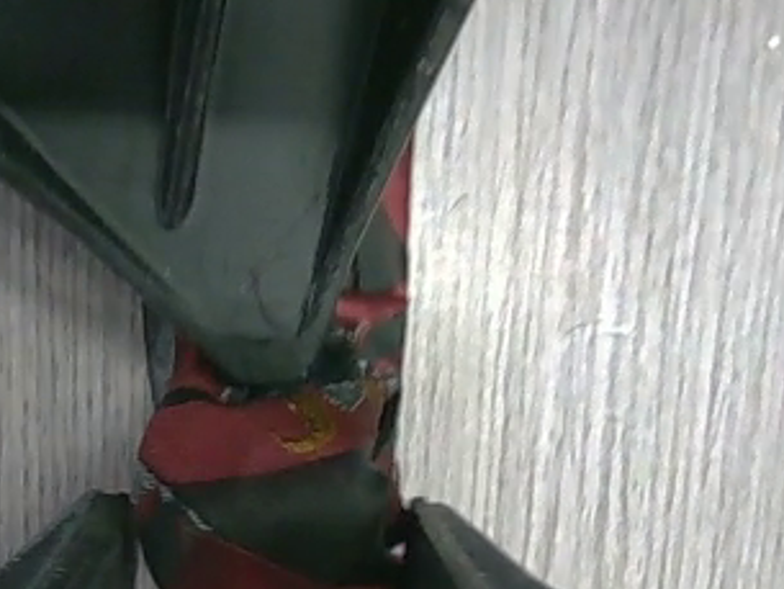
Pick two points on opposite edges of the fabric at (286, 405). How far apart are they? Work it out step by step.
Actual span ≈ 3.4 cm
Endpoints: (157, 402), (396, 408)
Span in the image = √((396 - 157)² + (408 - 402)²) = 239 px
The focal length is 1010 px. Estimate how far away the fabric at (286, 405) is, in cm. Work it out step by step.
Depth = focal length × actual span / span in the image = 1010 × 3.4 / 239 = 14.4 cm
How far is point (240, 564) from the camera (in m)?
0.14
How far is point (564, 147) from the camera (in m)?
0.16
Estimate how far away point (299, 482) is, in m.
0.14
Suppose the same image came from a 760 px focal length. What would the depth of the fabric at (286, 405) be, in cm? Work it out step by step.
Depth = focal length × actual span / span in the image = 760 × 3.4 / 239 = 10.8 cm
